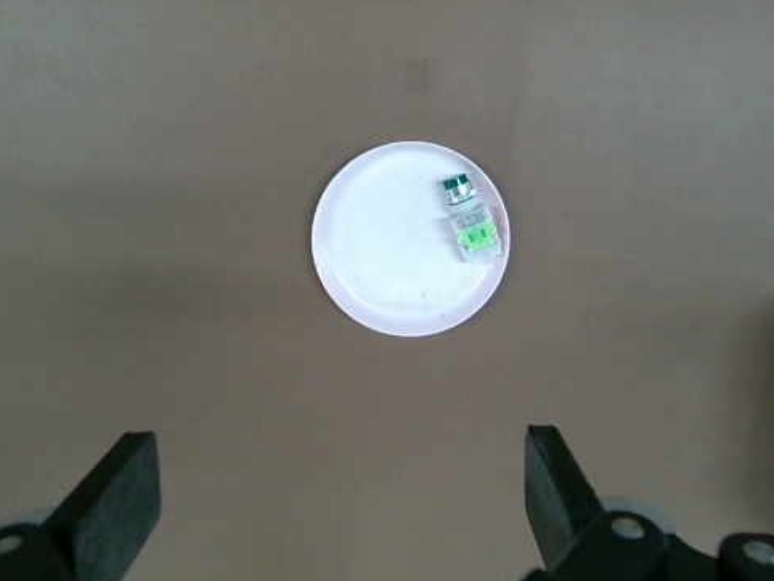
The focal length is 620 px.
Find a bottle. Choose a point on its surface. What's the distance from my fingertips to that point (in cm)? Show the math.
Where the fingertips would meet: pixel (347, 441), depth ≈ 16.4 cm
Bottle: pixel (474, 230), depth ≈ 56.4 cm
Ahead = object depth - fingertip depth = 56.4 - 16.4 = 40.0 cm
Right of the fingertips ≈ 9.0 cm
Down from the fingertips ≈ -4.0 cm
Total distance = √(ahead² + right² + down²) = √(40.0² + 9.0² + (-4.0)²) = 41.2 cm
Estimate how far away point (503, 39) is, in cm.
57.1
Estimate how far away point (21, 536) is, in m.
0.10
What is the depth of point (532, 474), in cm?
14.2
